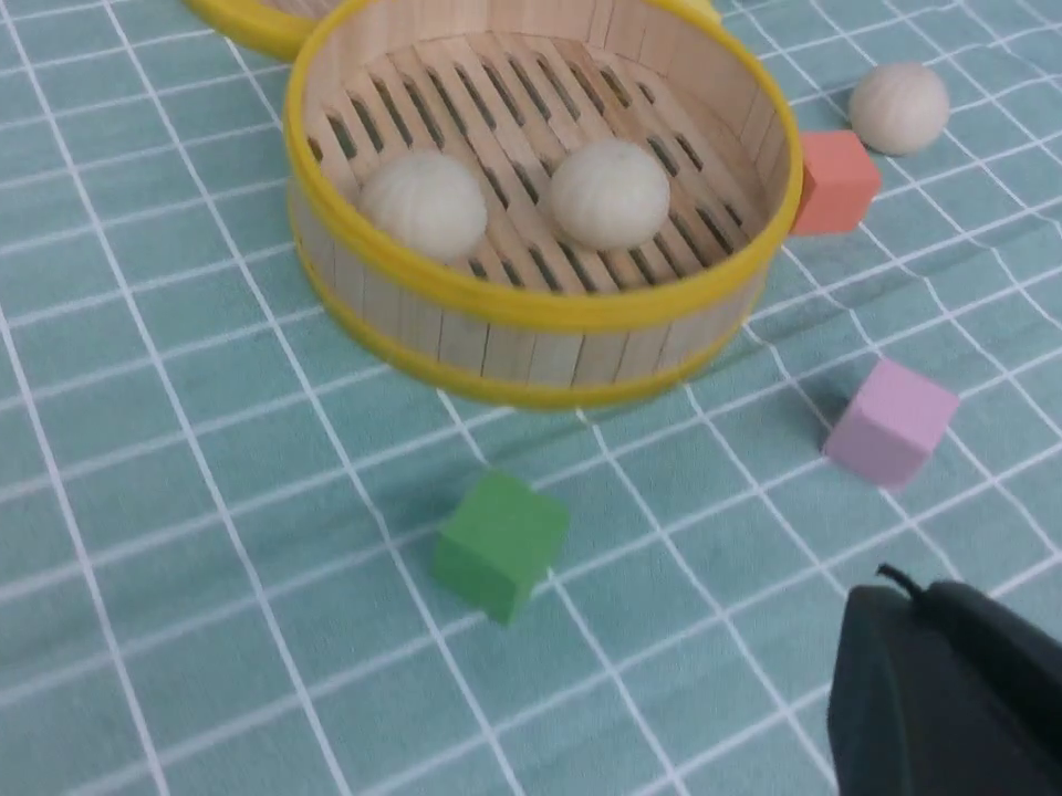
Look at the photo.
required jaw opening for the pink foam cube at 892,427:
3.4 centimeters
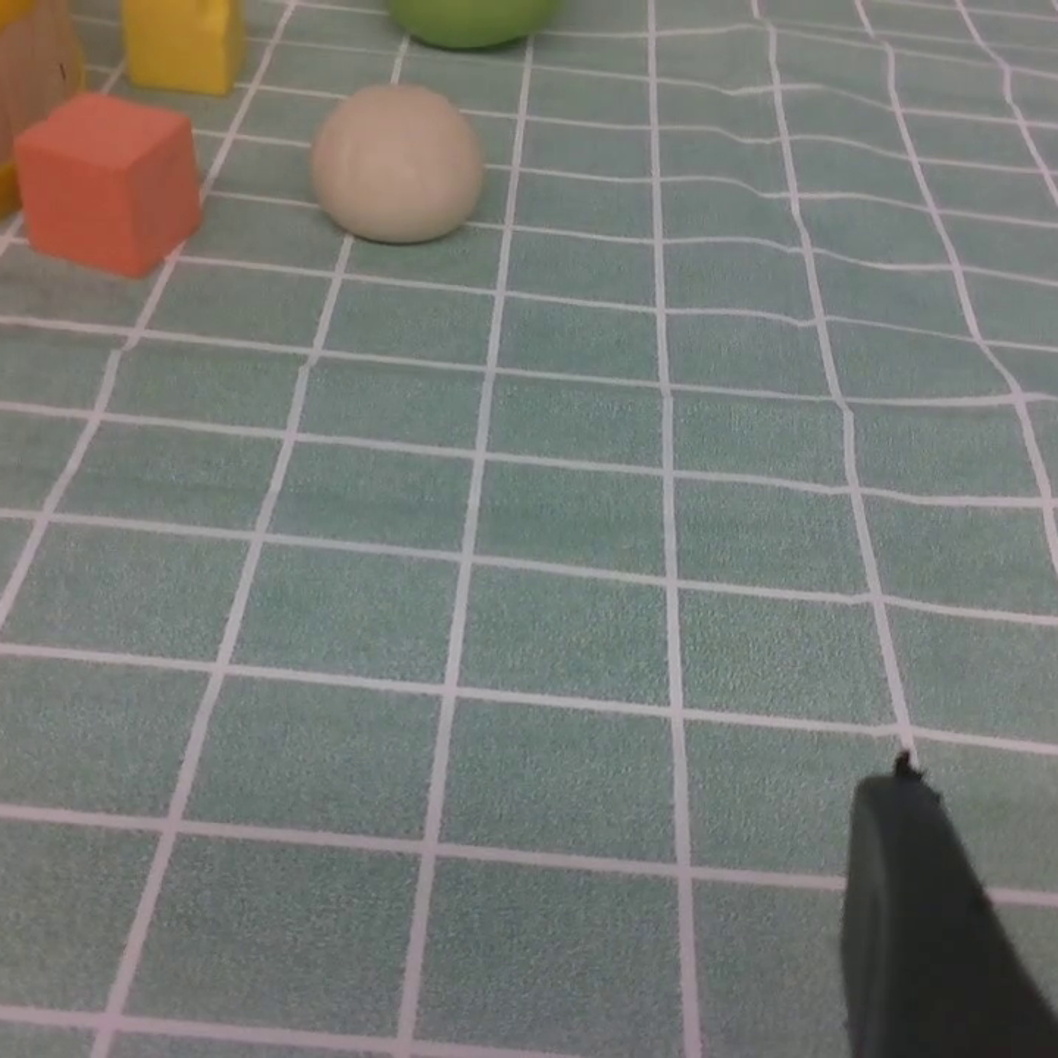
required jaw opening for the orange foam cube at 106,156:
5.3 centimeters
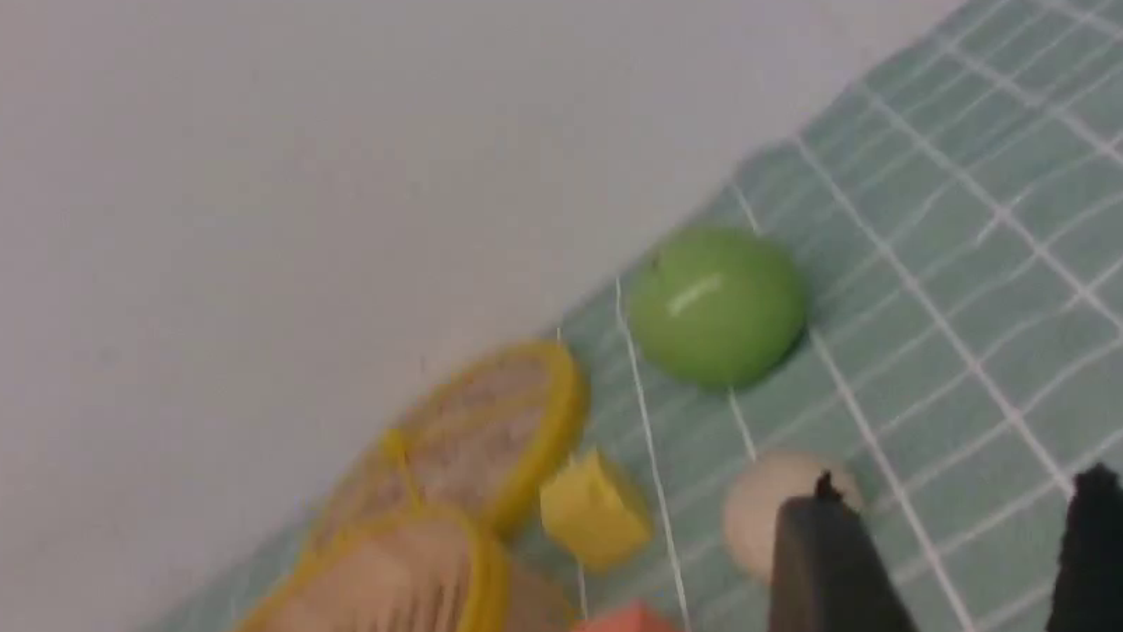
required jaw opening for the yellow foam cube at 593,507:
3.5 centimeters
